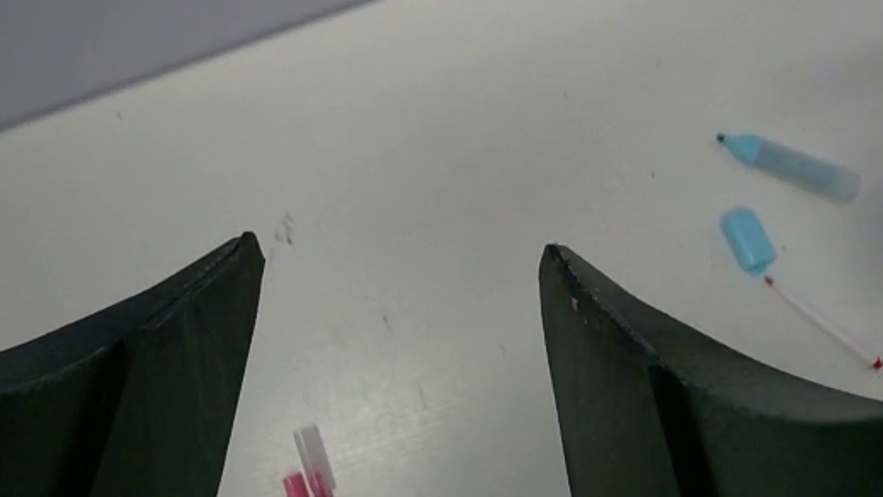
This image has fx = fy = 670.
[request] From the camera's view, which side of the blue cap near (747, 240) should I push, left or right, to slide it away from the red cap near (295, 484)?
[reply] left
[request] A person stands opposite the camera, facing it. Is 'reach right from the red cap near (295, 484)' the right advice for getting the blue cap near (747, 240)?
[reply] no
